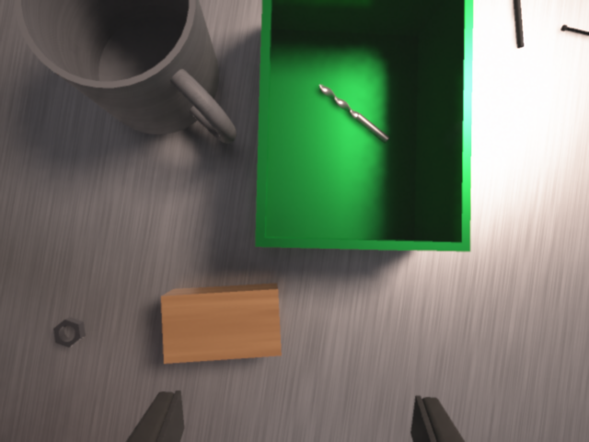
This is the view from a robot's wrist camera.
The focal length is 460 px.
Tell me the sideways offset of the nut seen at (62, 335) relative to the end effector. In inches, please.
6.1in left.
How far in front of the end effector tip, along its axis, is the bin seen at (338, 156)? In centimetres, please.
20.7cm.
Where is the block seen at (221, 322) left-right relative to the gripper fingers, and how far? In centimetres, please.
4.7cm left.
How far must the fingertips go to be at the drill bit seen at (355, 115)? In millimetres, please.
224mm.
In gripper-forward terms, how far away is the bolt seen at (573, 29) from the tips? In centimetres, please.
25.3cm.
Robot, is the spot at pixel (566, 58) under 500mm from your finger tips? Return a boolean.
True
